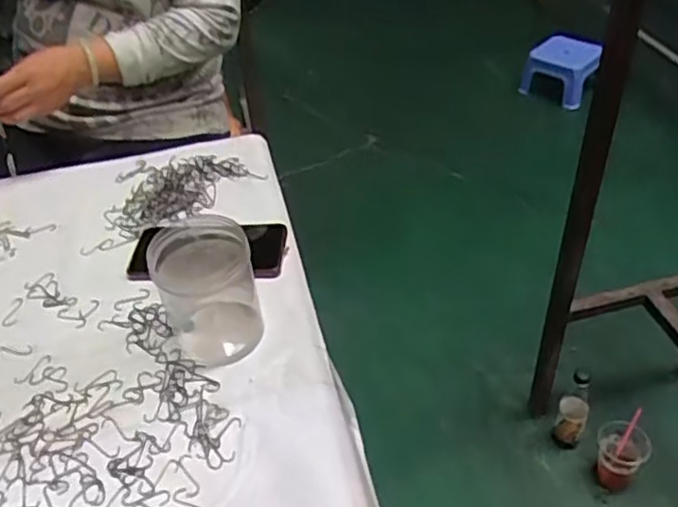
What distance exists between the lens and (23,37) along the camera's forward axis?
97.0 centimetres

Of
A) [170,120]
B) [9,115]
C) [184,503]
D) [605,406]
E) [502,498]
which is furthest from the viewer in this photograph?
[605,406]

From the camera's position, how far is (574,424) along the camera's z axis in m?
1.404

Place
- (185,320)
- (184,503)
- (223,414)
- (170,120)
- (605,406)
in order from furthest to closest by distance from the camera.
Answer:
(605,406) > (170,120) > (185,320) > (223,414) > (184,503)

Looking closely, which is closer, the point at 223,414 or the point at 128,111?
the point at 223,414

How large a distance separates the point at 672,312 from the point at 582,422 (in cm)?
33.3

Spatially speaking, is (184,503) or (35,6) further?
(35,6)

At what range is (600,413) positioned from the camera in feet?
4.887

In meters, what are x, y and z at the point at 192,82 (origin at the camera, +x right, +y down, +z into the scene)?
(-0.234, -0.274, 1.070)

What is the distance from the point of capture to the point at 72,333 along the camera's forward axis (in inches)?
26.58

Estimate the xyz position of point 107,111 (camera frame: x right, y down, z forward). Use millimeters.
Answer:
(-344, -212, 995)

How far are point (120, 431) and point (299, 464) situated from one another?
0.162 m

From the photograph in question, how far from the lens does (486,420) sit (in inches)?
56.43

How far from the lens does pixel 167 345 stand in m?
0.653

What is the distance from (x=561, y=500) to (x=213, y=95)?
1043 mm

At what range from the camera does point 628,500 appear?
53.80 inches

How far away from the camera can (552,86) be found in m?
2.707

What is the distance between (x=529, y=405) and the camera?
4.923 feet

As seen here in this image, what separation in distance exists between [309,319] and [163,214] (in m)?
0.248

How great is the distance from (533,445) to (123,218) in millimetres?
1024

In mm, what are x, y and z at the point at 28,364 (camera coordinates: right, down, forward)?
(-300, 108, 647)

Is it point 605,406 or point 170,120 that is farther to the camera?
point 605,406

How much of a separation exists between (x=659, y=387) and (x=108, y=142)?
130.1cm
